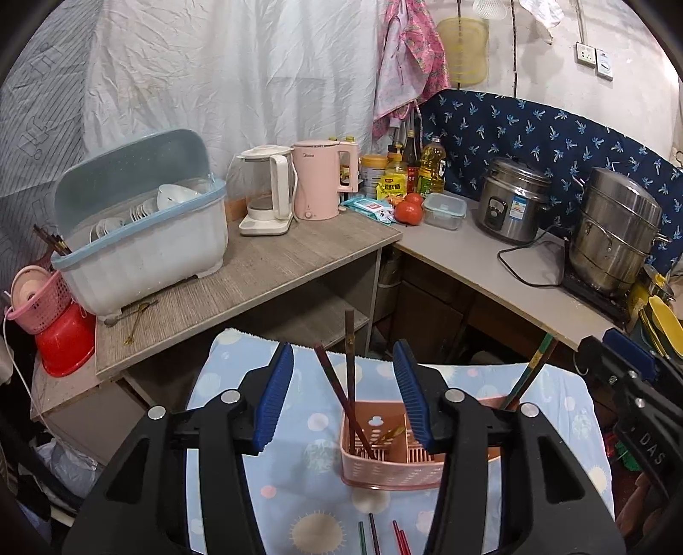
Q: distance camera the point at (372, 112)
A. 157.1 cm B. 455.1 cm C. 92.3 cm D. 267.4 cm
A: C. 92.3 cm
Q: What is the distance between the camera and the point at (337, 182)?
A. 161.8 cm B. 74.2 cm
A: B. 74.2 cm
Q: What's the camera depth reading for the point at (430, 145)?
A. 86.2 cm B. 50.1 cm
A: A. 86.2 cm
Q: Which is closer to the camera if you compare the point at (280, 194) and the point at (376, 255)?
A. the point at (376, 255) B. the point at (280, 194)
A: B. the point at (280, 194)
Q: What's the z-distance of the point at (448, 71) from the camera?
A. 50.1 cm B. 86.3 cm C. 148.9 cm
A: B. 86.3 cm
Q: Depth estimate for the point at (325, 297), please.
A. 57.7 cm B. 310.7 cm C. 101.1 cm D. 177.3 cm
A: C. 101.1 cm
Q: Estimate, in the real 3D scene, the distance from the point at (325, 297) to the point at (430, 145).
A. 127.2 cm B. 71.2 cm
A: B. 71.2 cm
